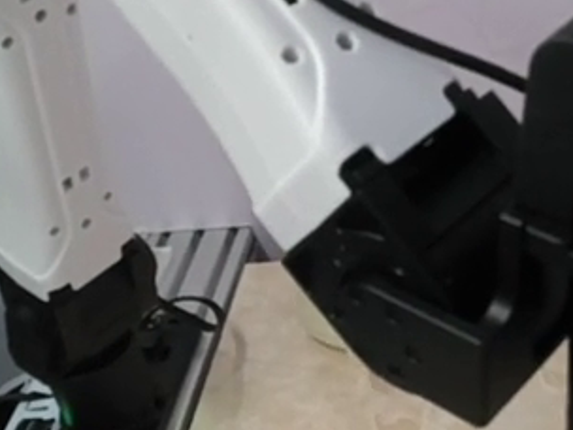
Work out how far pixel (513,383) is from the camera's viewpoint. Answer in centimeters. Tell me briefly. Looking through the camera, pixel (513,383) is about 26.7 centimeters away.
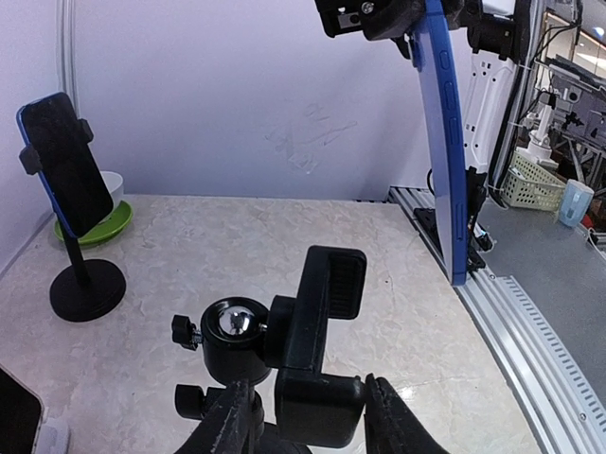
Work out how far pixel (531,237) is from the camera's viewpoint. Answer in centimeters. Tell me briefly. Looking through the camera, pixel (531,237) is about 62.7 centimeters away.
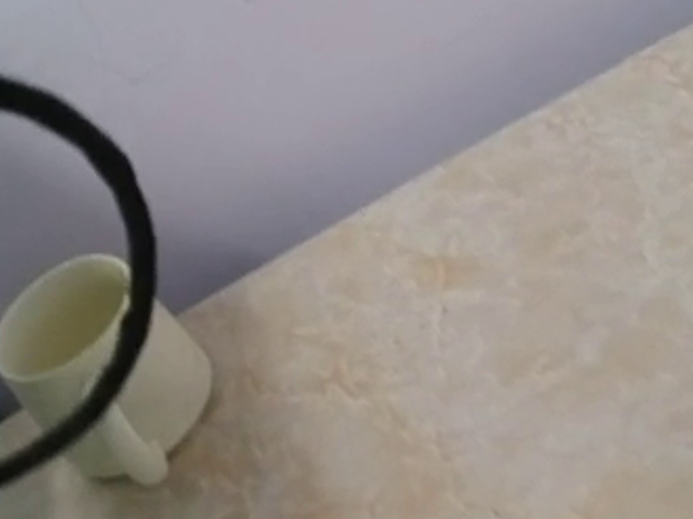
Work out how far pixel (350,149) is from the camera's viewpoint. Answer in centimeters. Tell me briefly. Looking through the camera, pixel (350,149) is about 71.7 centimeters away.
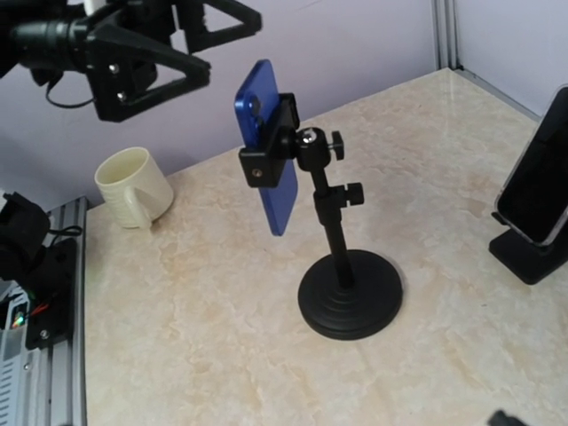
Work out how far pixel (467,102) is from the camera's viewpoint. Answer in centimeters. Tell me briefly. Looking through the camera, pixel (467,102) is about 69.9 centimeters away.
